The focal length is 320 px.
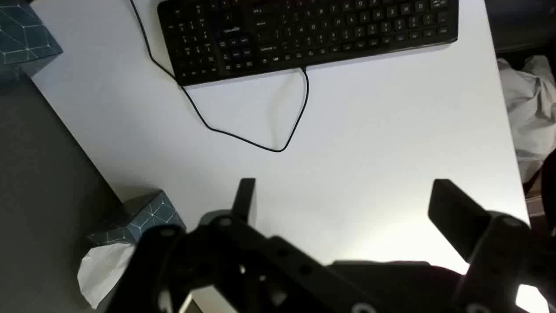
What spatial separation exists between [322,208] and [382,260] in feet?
0.590

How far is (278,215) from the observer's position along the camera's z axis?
69.3cm

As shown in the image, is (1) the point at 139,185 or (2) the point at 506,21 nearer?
(2) the point at 506,21

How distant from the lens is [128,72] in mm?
612

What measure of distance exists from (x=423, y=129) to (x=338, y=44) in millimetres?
204

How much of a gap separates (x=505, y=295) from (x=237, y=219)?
0.080m

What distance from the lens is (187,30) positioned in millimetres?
537

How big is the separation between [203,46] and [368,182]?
1.254 ft

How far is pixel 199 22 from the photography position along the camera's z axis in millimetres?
525

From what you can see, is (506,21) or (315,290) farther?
(506,21)

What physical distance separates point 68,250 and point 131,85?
0.340 meters

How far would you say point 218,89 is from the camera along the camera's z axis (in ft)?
1.930

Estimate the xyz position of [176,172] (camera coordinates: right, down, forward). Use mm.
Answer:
(-218, 35, 698)

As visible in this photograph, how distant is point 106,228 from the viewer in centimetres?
66.1

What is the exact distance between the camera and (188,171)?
0.690 m

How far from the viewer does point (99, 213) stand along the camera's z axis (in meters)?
0.716

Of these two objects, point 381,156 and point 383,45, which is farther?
point 381,156

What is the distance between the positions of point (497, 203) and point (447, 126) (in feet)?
0.588

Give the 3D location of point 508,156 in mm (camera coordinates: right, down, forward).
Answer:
(382, 1, 535)

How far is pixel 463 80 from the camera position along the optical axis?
0.497 meters

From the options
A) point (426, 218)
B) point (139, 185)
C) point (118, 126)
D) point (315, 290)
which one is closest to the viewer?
point (315, 290)

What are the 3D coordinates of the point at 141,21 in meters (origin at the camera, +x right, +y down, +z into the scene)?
(-0.237, -0.233, 0.562)

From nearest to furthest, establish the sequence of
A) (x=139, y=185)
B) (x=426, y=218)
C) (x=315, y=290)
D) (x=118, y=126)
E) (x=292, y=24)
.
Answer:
(x=315, y=290)
(x=292, y=24)
(x=426, y=218)
(x=118, y=126)
(x=139, y=185)
